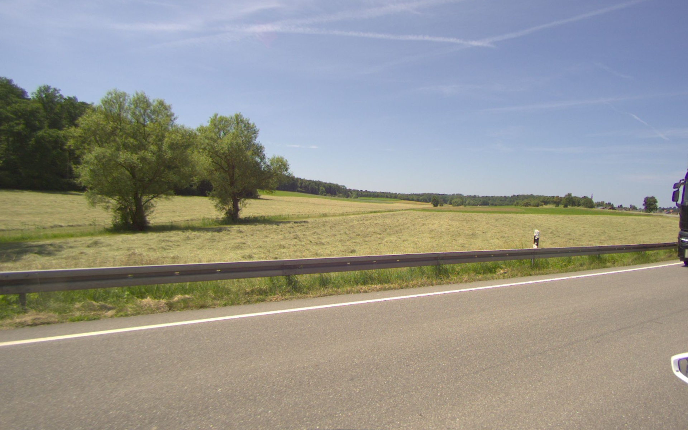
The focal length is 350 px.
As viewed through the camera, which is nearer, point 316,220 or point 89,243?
point 89,243

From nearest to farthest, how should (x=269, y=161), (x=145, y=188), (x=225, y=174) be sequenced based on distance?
(x=145, y=188)
(x=225, y=174)
(x=269, y=161)

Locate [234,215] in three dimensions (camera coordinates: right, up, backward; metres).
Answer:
(-15.03, 0.26, -47.31)

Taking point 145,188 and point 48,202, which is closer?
point 145,188

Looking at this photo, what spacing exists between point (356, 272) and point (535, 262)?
578cm

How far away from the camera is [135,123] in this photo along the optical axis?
33791 millimetres

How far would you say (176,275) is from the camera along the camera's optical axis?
5.89 m

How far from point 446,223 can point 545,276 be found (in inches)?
2090

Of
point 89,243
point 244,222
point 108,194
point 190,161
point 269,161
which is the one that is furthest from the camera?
point 269,161

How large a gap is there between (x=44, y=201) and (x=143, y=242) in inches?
2014

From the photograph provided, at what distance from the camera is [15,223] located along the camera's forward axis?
29.8 meters

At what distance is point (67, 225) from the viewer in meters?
30.8

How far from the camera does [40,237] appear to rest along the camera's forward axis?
23008 mm

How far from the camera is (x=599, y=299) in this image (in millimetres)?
6831

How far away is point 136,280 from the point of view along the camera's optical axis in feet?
18.5

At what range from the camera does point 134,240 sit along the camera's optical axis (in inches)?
908

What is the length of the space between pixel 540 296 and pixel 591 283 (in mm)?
2331

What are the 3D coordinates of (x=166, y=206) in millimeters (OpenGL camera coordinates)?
(-35451, 2105, -69206)

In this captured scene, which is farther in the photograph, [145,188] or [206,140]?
[206,140]

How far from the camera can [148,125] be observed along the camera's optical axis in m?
31.2

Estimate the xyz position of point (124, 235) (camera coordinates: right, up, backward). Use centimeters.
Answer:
(-1553, -123, -2466)

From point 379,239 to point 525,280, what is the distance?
22.8 m

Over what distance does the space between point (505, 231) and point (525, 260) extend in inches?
1556
